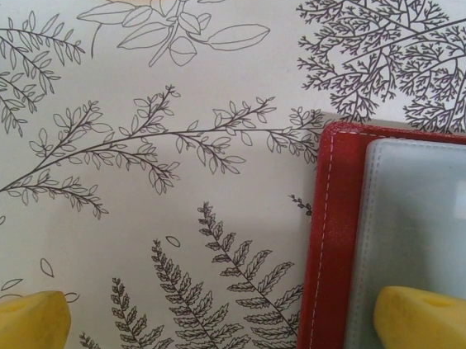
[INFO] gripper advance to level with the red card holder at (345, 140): 24 millimetres
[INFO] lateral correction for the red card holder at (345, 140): right
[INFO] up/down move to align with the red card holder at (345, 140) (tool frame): 42 millimetres up
